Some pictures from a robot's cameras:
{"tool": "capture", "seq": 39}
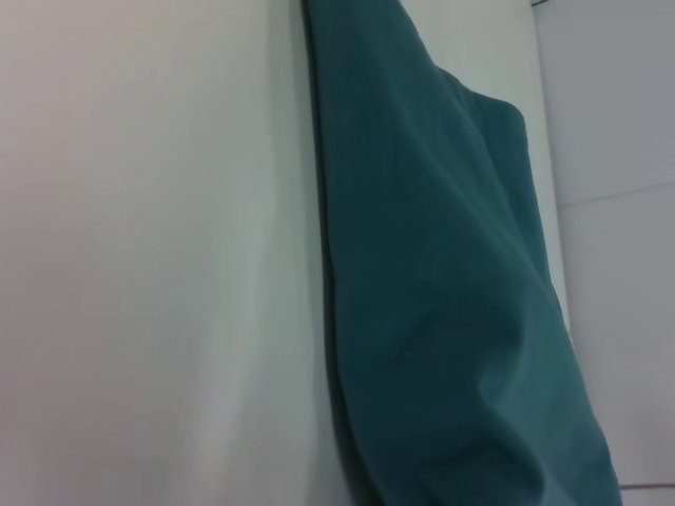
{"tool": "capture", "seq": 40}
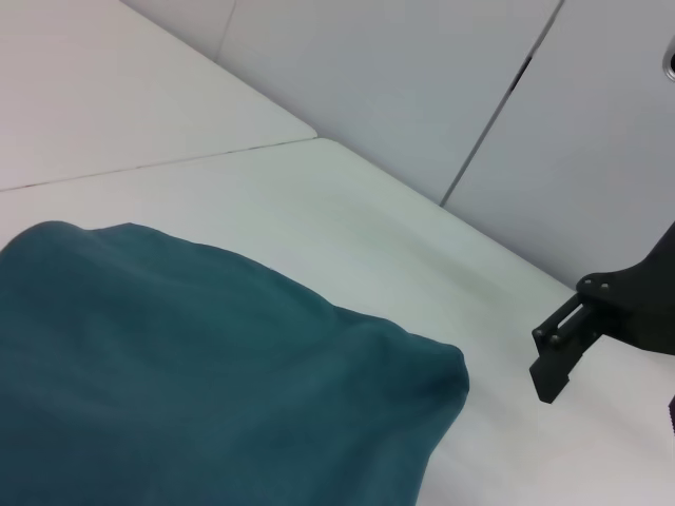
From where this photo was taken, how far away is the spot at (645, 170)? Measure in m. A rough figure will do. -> 0.71m
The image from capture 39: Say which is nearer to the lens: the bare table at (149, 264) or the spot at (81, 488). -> The spot at (81, 488)
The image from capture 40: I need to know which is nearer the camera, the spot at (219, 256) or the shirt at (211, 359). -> The shirt at (211, 359)
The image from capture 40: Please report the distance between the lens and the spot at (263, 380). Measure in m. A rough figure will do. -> 0.30m
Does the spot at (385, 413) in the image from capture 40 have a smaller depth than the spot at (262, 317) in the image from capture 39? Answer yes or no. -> No
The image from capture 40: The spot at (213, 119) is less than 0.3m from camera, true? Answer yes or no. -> No
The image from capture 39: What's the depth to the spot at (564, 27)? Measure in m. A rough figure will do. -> 1.03m
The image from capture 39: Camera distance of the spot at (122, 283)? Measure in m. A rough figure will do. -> 0.14m
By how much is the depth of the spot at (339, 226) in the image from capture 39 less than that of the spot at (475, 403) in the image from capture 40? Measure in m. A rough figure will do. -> 0.24m
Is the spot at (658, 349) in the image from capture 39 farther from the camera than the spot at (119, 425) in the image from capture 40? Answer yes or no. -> Yes
